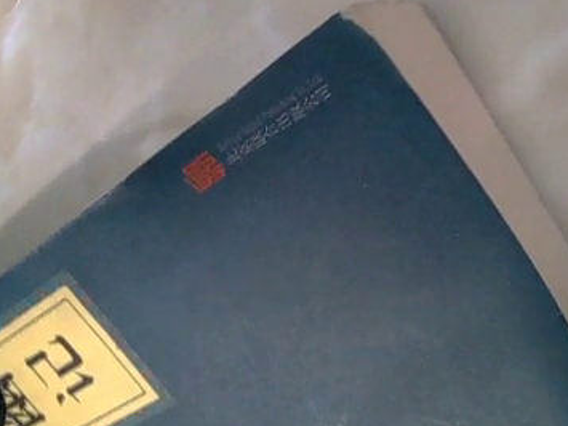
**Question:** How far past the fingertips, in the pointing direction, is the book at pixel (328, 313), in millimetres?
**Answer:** Approximately 14mm.

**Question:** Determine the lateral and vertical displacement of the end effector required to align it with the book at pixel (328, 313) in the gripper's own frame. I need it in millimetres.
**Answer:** Right 3mm; up 2mm.

